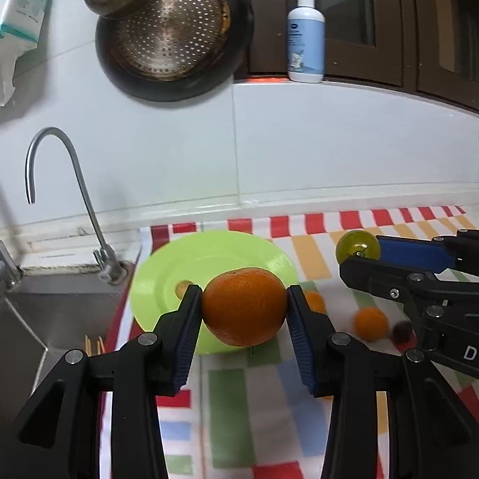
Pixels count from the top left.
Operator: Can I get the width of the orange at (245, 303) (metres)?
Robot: 0.036 m
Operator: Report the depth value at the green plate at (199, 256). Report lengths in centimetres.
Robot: 38.0 cm
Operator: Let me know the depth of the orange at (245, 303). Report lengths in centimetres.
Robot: 9.8 cm
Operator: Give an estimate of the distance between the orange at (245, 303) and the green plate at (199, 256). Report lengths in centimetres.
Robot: 29.0 cm
